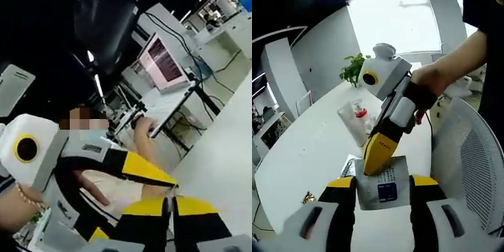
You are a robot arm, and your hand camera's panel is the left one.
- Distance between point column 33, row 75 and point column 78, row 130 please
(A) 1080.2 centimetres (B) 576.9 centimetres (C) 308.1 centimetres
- C
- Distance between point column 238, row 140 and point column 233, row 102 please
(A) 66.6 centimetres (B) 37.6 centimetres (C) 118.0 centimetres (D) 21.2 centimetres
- D
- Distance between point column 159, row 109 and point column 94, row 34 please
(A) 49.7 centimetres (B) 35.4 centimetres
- A
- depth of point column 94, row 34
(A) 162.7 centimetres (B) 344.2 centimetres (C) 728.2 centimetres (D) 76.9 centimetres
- D
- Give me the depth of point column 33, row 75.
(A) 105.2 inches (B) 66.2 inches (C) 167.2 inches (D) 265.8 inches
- A
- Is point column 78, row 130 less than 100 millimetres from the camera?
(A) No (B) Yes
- A
